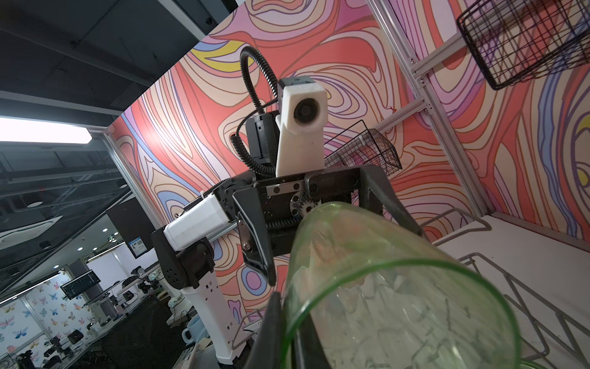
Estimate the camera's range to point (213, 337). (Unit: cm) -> 45.8 cm.
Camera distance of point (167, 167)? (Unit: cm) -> 78.6 cm.
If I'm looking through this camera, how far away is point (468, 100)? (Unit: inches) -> 20.7 in.
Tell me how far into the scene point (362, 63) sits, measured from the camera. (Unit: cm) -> 65.4 cm.
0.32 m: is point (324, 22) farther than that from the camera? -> Yes.
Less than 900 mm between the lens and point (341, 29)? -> Yes.
